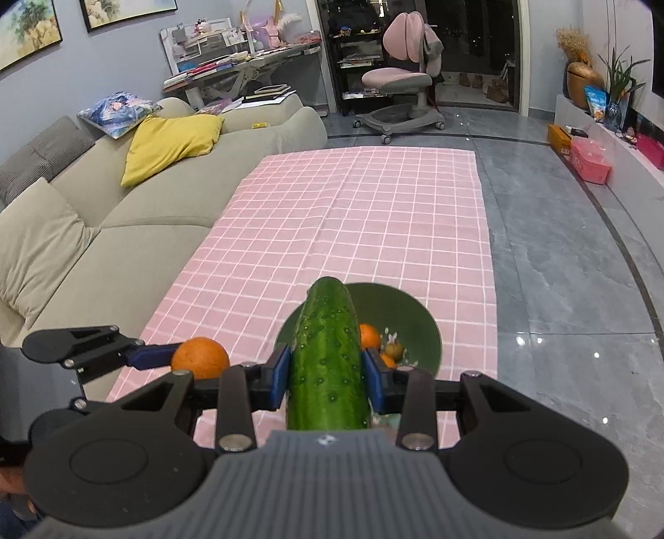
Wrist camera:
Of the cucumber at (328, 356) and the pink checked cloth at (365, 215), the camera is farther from the pink checked cloth.
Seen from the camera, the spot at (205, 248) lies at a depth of 0.68 m.
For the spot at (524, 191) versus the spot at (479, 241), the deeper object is the spot at (524, 191).
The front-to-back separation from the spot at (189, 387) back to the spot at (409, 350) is 0.32 m.
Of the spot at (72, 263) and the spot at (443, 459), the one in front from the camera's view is the spot at (443, 459).
